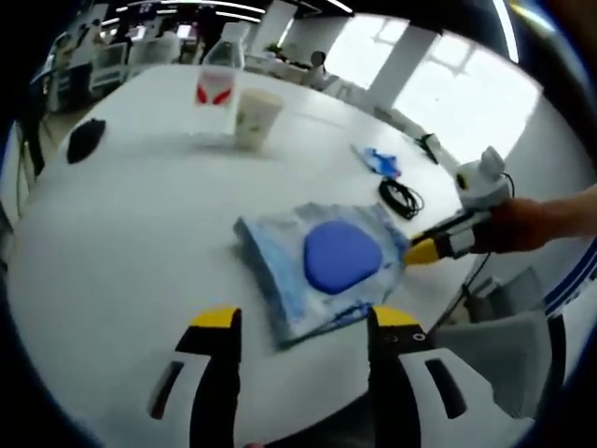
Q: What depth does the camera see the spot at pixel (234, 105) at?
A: about 37.4 centimetres
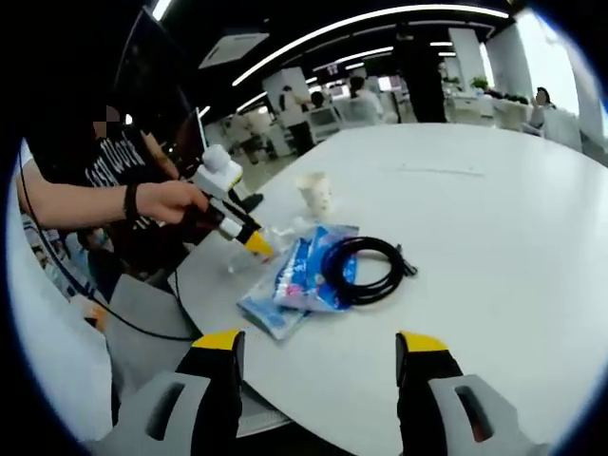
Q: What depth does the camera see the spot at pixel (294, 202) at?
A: about 53.5 centimetres
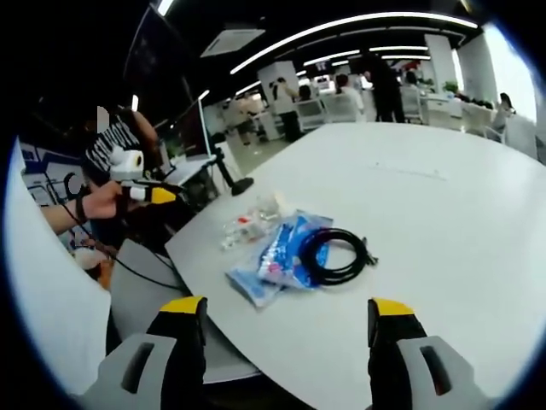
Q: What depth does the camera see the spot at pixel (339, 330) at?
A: about 20.2 centimetres
